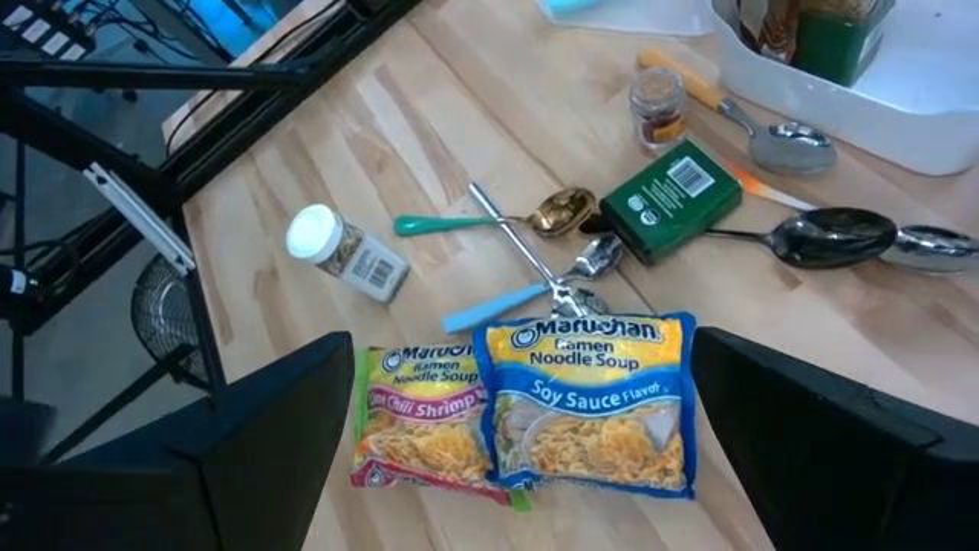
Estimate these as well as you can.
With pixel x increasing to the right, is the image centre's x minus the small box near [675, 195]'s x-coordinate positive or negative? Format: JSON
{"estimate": "negative"}
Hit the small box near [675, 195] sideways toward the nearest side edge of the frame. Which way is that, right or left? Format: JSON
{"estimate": "right"}
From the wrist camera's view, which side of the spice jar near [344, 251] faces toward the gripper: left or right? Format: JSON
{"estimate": "right"}
